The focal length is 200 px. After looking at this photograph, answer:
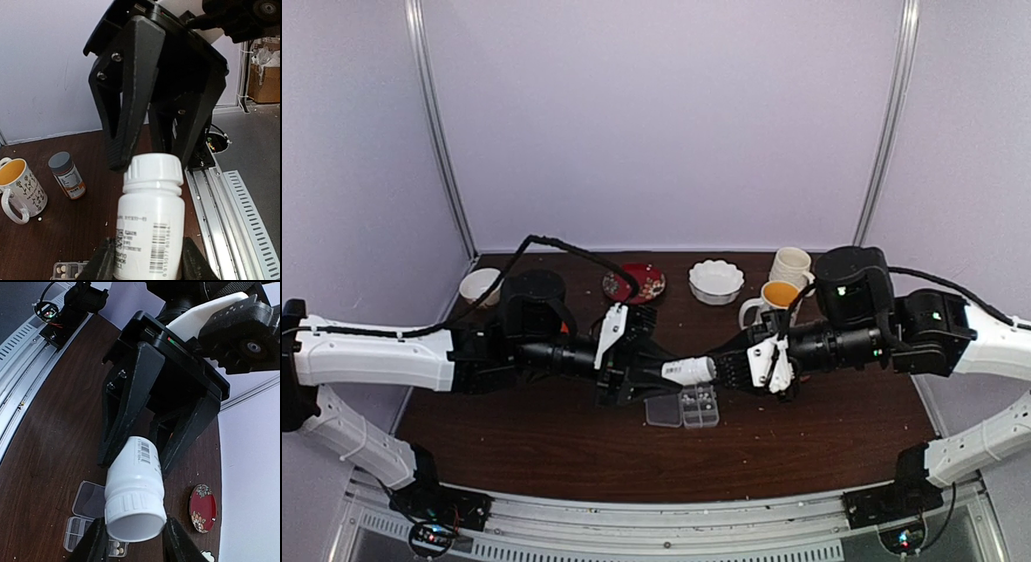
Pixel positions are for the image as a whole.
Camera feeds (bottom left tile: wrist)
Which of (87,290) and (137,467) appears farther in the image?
(87,290)

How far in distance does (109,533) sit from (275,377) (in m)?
0.950

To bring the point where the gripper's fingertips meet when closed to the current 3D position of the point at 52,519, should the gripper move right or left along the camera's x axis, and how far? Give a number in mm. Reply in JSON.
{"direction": "left", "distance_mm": 147}

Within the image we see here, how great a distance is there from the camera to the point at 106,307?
619 millimetres

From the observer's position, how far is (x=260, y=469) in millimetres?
647

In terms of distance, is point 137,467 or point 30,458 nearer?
point 137,467

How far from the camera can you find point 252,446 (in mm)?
721

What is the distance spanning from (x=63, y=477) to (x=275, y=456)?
2.336 feet

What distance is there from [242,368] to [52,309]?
532 millimetres

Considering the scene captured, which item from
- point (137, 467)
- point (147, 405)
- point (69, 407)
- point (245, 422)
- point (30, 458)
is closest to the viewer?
point (137, 467)

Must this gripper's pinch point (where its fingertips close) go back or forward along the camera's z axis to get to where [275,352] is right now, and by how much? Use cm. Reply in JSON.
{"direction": "back", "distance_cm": 2.0}

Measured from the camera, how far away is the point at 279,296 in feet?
1.509

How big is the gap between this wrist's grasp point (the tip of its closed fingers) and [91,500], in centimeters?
29.1

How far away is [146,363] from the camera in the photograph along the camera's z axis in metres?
0.116

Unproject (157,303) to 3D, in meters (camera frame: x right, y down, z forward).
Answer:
(0.062, -0.403, 0.590)

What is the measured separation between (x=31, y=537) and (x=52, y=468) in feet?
0.428

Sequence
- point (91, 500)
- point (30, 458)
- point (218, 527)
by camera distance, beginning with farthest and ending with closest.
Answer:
point (218, 527), point (91, 500), point (30, 458)

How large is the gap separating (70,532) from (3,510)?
12.1cm

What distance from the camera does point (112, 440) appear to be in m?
0.114

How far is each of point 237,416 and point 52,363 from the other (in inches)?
31.45

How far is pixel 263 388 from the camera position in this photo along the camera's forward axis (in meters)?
0.787

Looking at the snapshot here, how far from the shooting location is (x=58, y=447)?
13.69 inches

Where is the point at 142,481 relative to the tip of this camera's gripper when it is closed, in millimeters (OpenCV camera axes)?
(3, -25, 1)

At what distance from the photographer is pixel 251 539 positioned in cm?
52.5

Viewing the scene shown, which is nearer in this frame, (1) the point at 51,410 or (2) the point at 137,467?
(2) the point at 137,467

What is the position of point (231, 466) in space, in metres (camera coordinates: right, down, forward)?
(0.381, 0.183, 0.752)

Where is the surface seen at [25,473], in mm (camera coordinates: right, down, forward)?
(-193, 88, 288)
